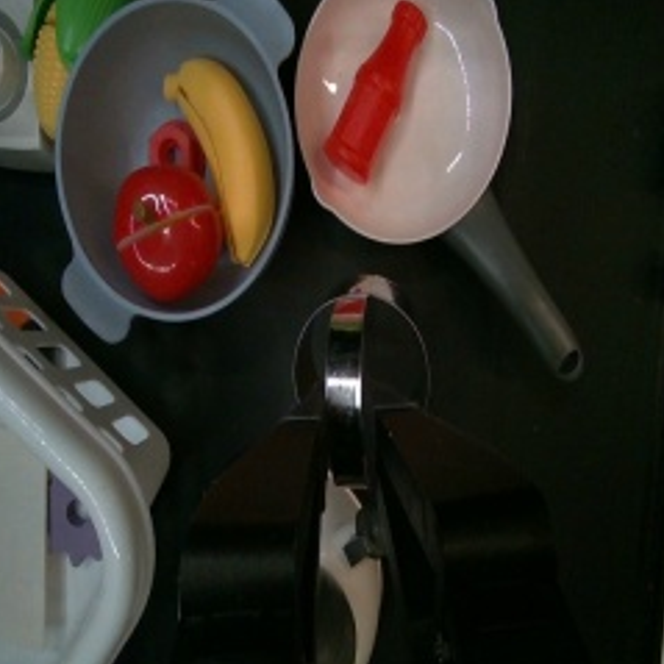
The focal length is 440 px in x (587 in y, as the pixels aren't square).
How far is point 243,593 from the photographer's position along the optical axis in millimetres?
70

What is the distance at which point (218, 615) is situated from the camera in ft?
0.228

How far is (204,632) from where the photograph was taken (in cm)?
6.9

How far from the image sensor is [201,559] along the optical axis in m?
0.070

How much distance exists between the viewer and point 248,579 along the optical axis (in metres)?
0.070

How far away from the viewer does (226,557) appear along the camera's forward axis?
0.070 meters

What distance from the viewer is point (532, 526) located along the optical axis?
0.072m

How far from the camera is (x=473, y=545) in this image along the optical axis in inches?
2.79

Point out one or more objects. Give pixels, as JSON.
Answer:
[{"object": "white pan", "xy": [465, 56]}, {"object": "grey bowl", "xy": [104, 112]}, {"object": "white slotted basket", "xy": [29, 448]}]
